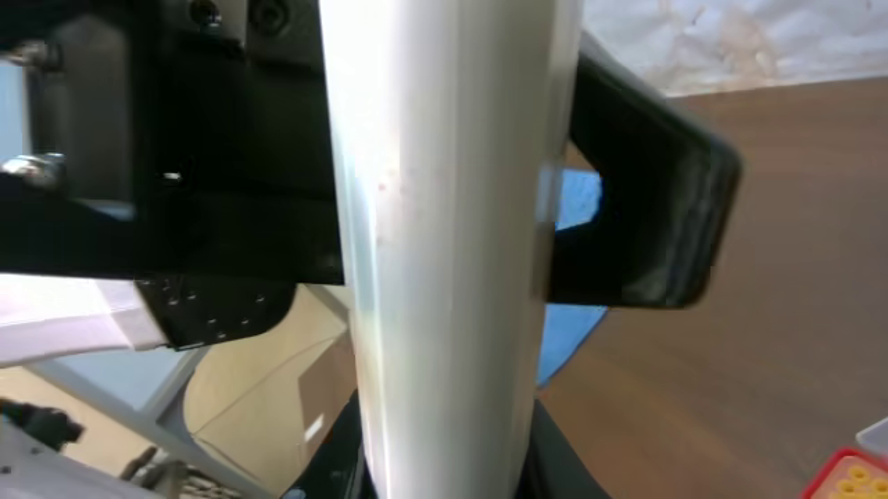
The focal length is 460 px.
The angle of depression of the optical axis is 24 deg.
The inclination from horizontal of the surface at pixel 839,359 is 0 deg.
